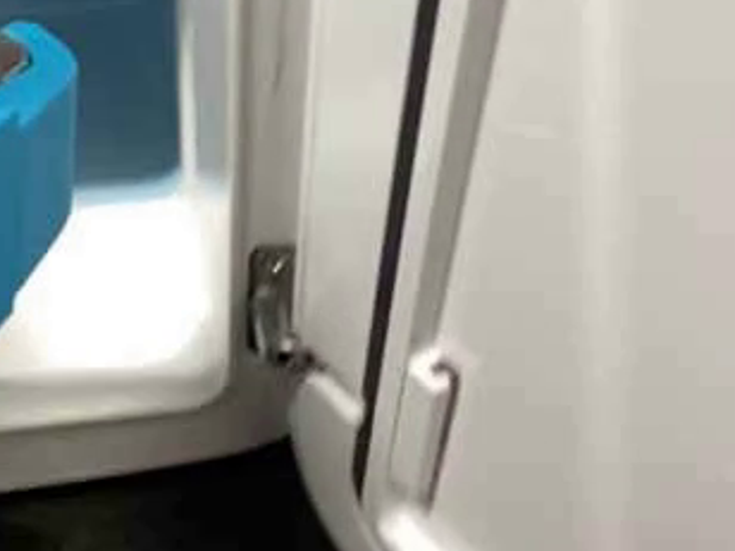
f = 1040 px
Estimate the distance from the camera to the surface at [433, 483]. 22.1 cm from the camera.
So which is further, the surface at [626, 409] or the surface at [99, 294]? The more distant is the surface at [99, 294].
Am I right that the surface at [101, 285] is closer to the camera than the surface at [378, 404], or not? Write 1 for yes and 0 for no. 0
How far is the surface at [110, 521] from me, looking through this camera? Around 26.6 cm.
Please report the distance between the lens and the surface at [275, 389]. Roughly 26.8 cm from the viewpoint.
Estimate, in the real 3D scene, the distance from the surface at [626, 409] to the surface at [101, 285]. About 17.2 cm.
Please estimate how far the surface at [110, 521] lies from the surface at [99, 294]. Around 6.4 cm.
